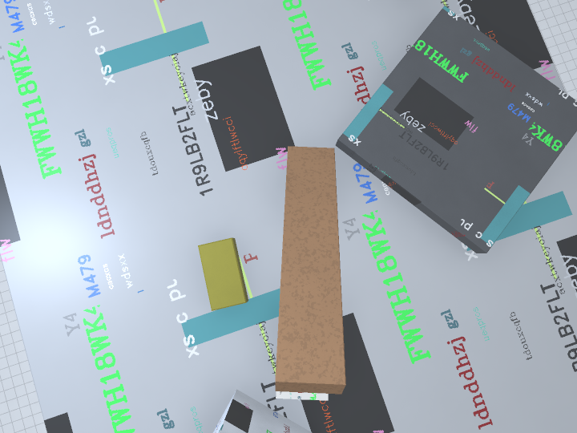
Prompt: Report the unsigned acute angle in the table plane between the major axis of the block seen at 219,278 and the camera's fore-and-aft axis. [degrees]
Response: 13°

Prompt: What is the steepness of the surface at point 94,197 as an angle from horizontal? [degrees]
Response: 0°

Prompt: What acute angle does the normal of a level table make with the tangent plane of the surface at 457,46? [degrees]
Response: 90°

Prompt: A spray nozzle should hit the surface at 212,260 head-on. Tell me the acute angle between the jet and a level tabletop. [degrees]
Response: 90°

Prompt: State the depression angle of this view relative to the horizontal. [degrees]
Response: 84°

